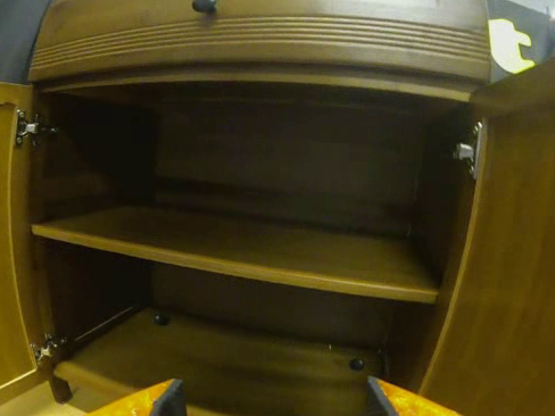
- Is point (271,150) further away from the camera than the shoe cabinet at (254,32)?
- Yes.
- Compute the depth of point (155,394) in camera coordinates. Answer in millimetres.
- 119 mm.
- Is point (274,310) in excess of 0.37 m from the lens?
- Yes.
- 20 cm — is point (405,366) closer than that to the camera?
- No.
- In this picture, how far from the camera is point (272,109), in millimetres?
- 678 mm.
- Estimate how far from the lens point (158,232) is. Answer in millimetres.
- 498 mm.
